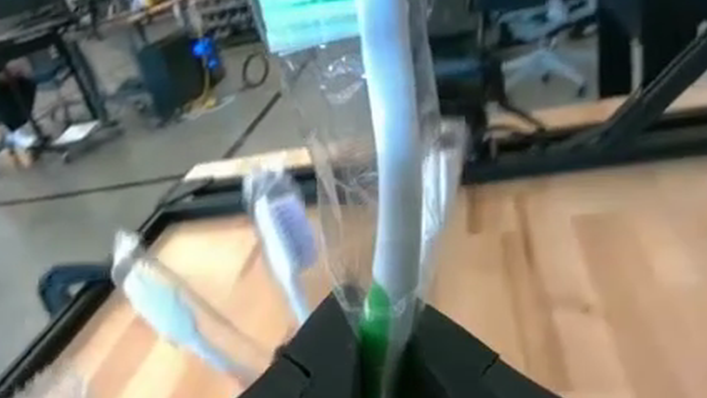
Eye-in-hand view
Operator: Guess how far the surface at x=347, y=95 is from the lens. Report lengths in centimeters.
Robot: 8.1 cm
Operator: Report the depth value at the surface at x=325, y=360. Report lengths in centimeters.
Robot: 7.2 cm
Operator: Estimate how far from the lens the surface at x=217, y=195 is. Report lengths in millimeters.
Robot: 662 mm
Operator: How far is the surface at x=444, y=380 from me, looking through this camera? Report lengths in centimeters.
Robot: 6.8 cm
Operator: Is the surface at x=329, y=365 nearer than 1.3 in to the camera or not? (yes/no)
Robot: No
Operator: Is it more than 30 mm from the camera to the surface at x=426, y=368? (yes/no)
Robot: Yes
